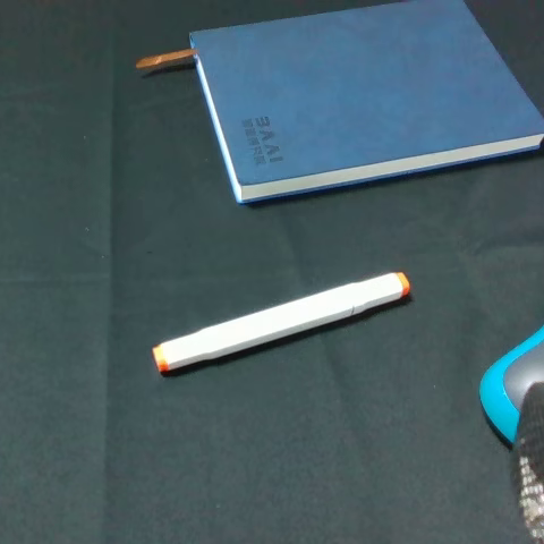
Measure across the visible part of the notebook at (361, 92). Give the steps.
Actual size ≈ 21.1 cm
Edges: (211, 118), (508, 68)
Size in the image = √((508 − 211)² + (118 − 68)²) = 301 px
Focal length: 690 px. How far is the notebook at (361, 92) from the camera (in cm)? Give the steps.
Distance = focal length × actual size ÷ size in the image = 690 × 21.1 ÷ 301 = 48.4 cm
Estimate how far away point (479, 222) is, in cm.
43.1
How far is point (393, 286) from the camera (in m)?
0.390
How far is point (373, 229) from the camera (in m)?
0.429
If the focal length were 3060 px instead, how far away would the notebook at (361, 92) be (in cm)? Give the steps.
Distance = focal length × actual size ÷ size in the image = 3060 × 21.1 ÷ 301 = 214.5 cm
